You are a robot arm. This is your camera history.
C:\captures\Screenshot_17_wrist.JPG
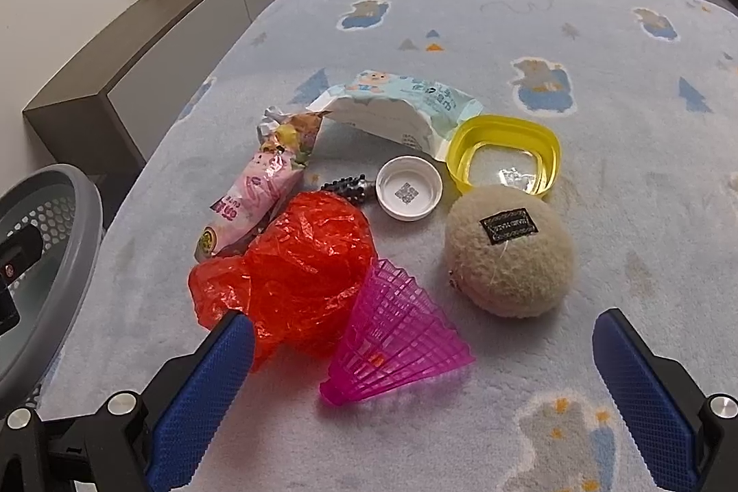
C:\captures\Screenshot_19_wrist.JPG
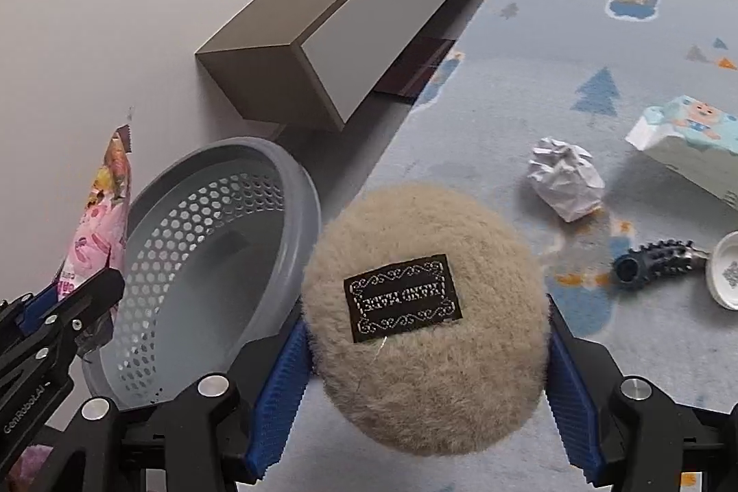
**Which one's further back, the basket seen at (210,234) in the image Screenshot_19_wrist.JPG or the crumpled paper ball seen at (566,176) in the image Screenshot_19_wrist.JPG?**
the basket

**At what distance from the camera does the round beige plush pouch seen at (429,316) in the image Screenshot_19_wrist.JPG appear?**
approximately 0.089 meters

